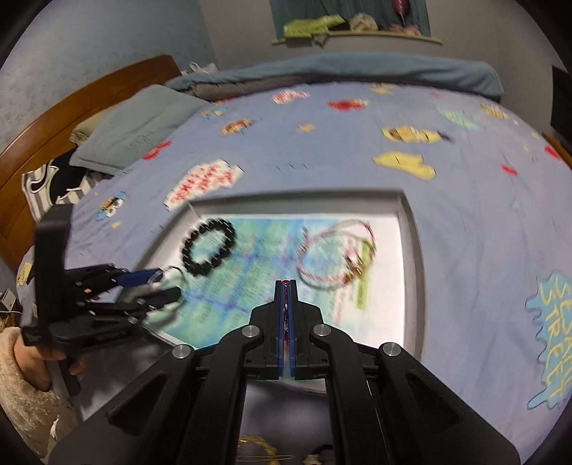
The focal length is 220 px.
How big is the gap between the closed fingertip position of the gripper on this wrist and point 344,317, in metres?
0.067

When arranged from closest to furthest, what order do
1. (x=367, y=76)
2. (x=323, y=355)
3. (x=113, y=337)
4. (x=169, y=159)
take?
(x=323, y=355) < (x=113, y=337) < (x=169, y=159) < (x=367, y=76)

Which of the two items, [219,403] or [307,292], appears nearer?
[219,403]

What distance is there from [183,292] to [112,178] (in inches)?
26.32

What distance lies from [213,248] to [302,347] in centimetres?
21.6

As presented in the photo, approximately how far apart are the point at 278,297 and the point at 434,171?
30.1 centimetres

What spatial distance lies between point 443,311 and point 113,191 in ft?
2.552

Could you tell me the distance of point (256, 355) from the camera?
71mm

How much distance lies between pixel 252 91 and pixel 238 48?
141.3cm

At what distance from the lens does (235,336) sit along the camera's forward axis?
2.98 inches

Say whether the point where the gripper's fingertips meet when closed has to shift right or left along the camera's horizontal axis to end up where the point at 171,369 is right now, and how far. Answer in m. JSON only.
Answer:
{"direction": "left", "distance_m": 0.038}

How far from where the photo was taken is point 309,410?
117mm

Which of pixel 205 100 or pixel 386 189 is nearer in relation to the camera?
pixel 386 189

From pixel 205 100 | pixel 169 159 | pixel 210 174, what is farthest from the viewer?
pixel 205 100

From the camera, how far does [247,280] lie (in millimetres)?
218

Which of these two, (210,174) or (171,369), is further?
(210,174)

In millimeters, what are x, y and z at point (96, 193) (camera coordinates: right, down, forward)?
(-667, -149, 567)

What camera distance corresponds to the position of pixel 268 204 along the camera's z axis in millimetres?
268

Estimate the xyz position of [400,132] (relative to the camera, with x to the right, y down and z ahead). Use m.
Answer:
(0.241, -0.211, 0.370)

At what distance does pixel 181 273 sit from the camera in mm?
249

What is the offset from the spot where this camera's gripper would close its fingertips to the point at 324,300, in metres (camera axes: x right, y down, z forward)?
(0.034, 0.020, 0.051)

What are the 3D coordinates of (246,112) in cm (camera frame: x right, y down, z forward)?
(-12.9, -43.3, 68.9)

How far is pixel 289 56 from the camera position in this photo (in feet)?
5.250

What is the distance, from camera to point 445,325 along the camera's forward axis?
13.0 cm

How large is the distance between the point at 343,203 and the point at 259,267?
0.375 ft

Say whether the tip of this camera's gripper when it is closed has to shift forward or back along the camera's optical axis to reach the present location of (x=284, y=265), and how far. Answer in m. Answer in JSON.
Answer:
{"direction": "forward", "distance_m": 0.091}

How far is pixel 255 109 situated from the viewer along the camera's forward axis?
0.694 m
